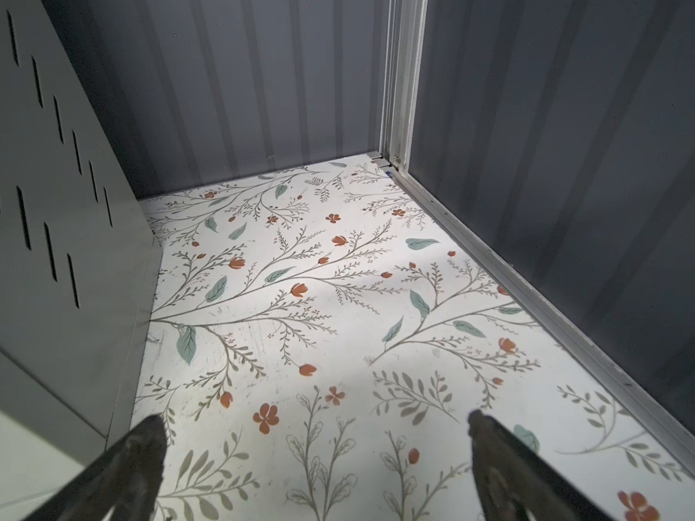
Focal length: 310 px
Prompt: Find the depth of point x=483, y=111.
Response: 34.6 centimetres

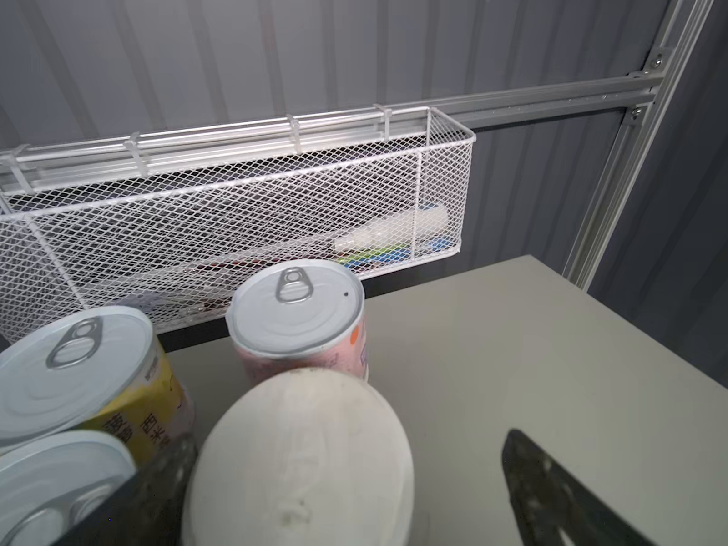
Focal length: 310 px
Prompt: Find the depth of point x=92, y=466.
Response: 10.1 centimetres

